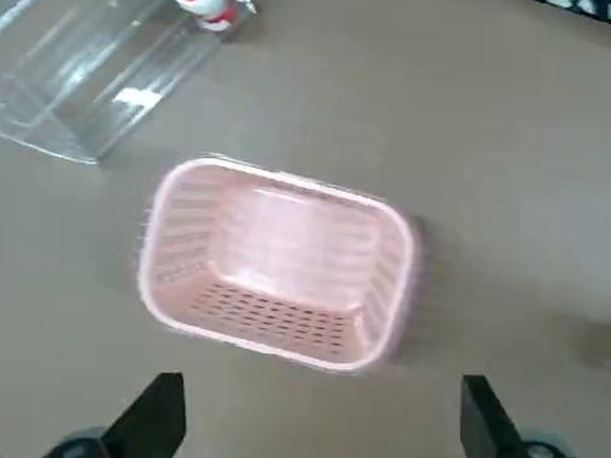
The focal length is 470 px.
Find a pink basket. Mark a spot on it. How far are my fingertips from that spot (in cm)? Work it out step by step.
Where the fingertips would meet: at (325, 382), depth ≈ 15.6 cm
Pink basket: at (288, 265), depth ≈ 68.0 cm
Forward = object depth - fingertip depth = 68.0 - 15.6 = 52.4 cm
Right of the fingertips ≈ -8.1 cm
Down from the fingertips ≈ 0.2 cm
Distance = sqrt(forward^2 + right^2 + down^2) = sqrt(52.4^2 + (-8.1)^2 + 0.2^2) = 53.0 cm
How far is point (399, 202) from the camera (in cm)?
67.8
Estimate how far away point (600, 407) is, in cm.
69.9
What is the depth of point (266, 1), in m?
0.657
